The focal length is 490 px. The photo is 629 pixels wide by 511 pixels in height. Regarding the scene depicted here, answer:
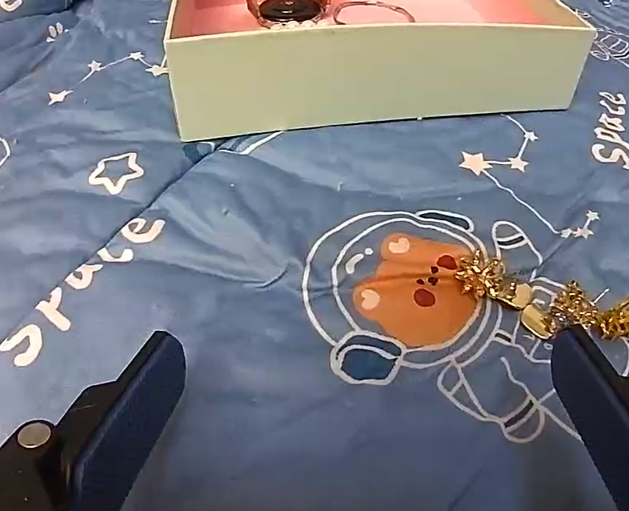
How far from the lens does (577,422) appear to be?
0.307 feet

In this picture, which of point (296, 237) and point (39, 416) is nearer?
point (39, 416)

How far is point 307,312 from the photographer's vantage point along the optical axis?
5.89 inches

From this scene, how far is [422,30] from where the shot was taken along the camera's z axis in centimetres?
17.8

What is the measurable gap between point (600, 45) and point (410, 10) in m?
0.137

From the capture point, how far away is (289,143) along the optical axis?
0.659 feet

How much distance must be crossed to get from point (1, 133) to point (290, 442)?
0.608 ft

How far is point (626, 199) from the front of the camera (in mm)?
184

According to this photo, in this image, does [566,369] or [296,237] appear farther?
[296,237]

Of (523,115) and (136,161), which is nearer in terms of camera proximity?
(136,161)

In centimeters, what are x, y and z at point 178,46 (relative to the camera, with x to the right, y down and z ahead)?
(-5.3, -7.7, 16.8)

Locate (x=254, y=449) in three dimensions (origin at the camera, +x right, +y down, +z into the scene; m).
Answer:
(-0.016, 0.050, 0.119)

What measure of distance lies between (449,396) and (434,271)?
4.5 cm

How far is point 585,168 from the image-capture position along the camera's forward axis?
196 millimetres

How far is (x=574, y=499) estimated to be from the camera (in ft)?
0.347

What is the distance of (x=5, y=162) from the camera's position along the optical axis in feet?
0.585

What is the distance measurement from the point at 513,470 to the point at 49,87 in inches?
10.09

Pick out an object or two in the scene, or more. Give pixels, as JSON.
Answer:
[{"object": "thin silver ring bangle", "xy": [375, 12]}]
